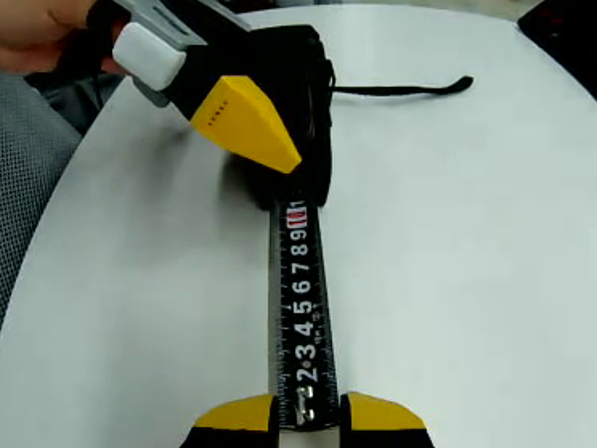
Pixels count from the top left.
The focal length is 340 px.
Measure the width of the tape measure at (304, 382) from the image.
=> 22 mm.
